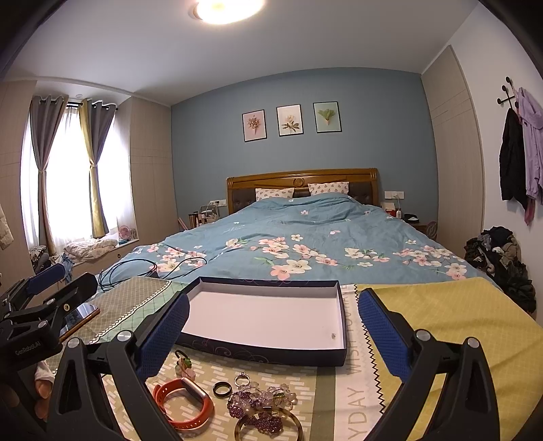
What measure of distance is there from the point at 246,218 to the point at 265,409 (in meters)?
1.68

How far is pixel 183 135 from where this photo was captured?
2.63 metres

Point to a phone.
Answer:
(80, 317)

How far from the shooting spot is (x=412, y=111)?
1.78 meters

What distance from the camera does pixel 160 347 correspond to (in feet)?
0.23

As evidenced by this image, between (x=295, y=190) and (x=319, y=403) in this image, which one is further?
(x=295, y=190)

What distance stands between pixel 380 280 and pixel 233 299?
43.5 cm

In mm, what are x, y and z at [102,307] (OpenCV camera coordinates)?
(-389, 167, 337)

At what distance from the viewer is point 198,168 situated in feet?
8.80

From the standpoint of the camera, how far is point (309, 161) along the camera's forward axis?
7.528 feet

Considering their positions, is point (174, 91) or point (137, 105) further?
point (174, 91)

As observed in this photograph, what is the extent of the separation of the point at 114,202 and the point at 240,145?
73.18 inches

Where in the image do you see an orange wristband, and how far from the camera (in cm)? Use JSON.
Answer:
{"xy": [183, 404], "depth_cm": 15.9}

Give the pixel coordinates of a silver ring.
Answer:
[242,377]

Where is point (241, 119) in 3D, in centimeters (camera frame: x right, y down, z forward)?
(-39.8, -148.3, 237.0)

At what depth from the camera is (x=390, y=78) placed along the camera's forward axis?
5.711 ft

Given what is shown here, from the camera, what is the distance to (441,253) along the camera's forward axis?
27.13 inches

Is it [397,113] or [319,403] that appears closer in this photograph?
[319,403]

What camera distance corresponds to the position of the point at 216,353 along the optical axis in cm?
24.6

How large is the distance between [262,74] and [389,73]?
1.66m

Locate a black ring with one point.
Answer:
(222, 388)

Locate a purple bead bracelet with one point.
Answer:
(268, 424)
